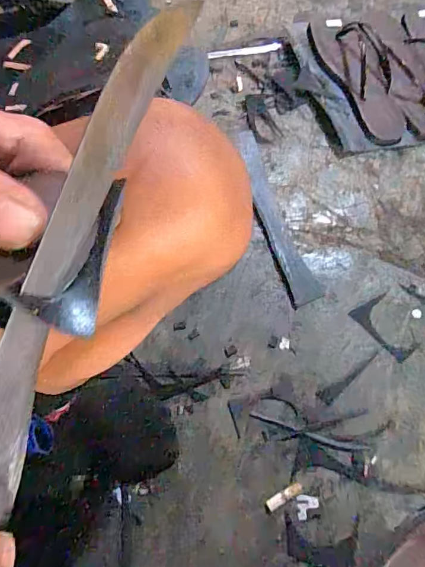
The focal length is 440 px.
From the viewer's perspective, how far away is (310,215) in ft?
1.913

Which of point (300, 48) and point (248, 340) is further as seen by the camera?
point (300, 48)

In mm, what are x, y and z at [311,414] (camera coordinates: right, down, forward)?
(109, 143, 510)

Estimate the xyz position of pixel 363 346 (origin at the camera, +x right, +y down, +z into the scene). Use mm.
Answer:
(177, 72, 536)

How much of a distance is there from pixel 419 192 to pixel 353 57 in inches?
8.88

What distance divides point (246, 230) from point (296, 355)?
0.311 metres

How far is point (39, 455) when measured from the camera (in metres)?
0.481

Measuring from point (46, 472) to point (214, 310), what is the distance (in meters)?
0.252

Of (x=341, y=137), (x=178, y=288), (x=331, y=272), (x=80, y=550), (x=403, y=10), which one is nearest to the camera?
(x=178, y=288)

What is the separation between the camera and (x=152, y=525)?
0.482 metres

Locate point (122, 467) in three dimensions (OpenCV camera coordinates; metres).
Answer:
(-0.098, 0.198, 0.495)

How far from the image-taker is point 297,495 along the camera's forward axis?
0.483 m

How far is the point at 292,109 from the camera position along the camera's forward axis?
2.091 ft

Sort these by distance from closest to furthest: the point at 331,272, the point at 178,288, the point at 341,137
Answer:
the point at 178,288 → the point at 331,272 → the point at 341,137

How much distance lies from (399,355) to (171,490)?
30.0 cm

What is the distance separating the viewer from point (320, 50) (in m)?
0.651

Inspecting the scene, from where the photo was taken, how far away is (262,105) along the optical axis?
63.5 centimetres

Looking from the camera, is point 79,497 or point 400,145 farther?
point 400,145

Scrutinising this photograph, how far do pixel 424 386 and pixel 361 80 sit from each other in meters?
0.428

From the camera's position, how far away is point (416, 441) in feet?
1.670

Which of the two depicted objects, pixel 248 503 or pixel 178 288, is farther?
pixel 248 503

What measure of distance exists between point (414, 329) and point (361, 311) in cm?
6.4

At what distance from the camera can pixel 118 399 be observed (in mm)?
503
